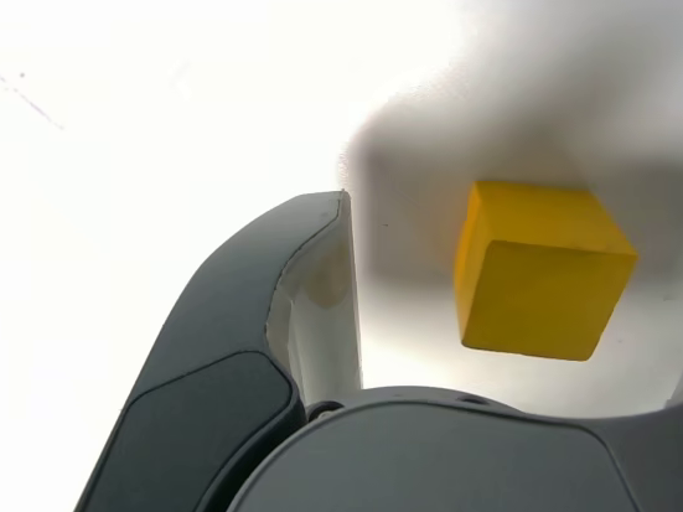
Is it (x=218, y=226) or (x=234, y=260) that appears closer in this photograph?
(x=234, y=260)

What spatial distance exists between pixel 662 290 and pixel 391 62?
0.130m

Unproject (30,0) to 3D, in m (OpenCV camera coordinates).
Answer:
(-0.098, -0.080, 0.149)

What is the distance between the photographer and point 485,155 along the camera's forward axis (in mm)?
158

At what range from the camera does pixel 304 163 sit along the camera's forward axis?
0.168 meters

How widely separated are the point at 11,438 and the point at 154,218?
0.648 ft

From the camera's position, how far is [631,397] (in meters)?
0.208

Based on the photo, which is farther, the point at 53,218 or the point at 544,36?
the point at 53,218

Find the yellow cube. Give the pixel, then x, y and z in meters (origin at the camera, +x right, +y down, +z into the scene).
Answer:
[541,268], at (0.055, 0.003, 0.133)

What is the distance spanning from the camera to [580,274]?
0.436ft

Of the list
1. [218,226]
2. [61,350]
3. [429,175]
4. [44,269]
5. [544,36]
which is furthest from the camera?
[61,350]

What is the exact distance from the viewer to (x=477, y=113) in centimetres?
15.1

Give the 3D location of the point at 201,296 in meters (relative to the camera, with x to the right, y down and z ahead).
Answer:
(-0.025, 0.007, 0.086)

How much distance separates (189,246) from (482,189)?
0.375 ft

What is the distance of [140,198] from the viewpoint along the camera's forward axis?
0.184m

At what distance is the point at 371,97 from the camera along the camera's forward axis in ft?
0.501

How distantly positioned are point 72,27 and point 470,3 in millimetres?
124

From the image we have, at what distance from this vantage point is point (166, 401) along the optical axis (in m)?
0.069
